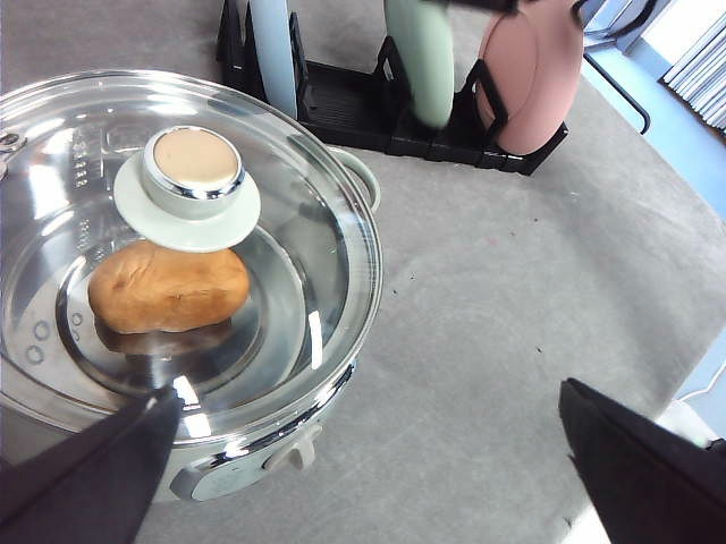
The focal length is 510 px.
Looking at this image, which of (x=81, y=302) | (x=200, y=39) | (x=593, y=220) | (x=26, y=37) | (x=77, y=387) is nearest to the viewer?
(x=77, y=387)

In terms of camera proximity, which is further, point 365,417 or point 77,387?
point 365,417

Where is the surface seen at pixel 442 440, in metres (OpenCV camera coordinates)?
(0.055, 0.143, 0.437)

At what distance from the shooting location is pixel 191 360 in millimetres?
359

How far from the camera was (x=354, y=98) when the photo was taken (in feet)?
2.054

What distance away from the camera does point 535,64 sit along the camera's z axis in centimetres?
54.0

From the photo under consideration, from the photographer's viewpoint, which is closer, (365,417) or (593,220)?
(365,417)

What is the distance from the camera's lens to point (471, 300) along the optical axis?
534mm

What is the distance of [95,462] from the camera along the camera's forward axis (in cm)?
9.0

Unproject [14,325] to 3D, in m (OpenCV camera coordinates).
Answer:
(-0.225, 0.034, 0.321)

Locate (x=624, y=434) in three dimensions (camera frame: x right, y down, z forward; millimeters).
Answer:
(46, 30, 96)

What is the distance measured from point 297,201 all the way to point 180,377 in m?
0.149

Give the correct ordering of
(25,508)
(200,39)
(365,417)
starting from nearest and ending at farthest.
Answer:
(25,508) < (365,417) < (200,39)

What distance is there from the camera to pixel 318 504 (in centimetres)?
37.3

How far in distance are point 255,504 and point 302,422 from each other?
0.397 ft

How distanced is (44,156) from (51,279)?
0.279 ft

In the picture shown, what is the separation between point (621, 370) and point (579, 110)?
477 millimetres

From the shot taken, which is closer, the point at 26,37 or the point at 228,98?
the point at 228,98

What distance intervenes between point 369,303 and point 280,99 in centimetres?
25.5

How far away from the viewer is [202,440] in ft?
0.786

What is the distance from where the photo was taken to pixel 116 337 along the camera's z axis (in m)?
0.347

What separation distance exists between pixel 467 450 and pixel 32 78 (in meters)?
0.515

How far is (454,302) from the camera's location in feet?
1.721
